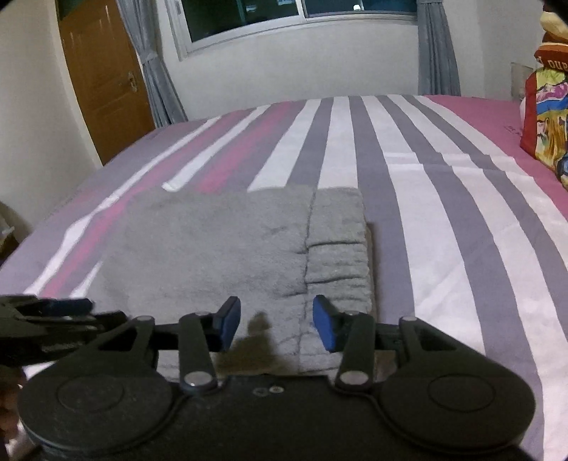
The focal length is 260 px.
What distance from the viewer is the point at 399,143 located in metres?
0.46

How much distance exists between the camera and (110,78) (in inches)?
60.95

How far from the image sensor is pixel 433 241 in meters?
0.25

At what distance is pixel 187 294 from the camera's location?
7.02 inches

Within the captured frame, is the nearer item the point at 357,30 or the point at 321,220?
the point at 321,220

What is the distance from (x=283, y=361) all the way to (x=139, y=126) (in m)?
2.29

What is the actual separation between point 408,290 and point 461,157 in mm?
329

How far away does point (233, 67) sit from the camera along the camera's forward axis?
148.3 cm

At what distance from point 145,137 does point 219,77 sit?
79.9cm

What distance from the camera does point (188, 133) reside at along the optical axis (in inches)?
34.81

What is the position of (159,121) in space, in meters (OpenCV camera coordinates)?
(-0.865, -0.863, 1.643)

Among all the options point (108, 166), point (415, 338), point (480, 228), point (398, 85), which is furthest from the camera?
point (398, 85)

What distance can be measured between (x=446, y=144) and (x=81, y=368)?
581mm

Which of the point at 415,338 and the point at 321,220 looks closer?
the point at 415,338

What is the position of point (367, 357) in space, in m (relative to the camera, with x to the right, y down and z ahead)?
(0.024, 0.032, 0.065)

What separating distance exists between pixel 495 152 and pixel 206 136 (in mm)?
787

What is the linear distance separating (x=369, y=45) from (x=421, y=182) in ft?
4.95

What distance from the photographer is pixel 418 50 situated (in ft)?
3.80

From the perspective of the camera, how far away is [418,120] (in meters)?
0.56

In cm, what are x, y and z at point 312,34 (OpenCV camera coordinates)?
(21.5, -129.9, 127.8)

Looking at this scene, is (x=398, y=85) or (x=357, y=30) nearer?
(x=357, y=30)

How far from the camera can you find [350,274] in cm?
15.7

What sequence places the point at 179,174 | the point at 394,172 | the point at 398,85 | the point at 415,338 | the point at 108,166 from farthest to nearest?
the point at 398,85 > the point at 108,166 > the point at 179,174 > the point at 394,172 > the point at 415,338
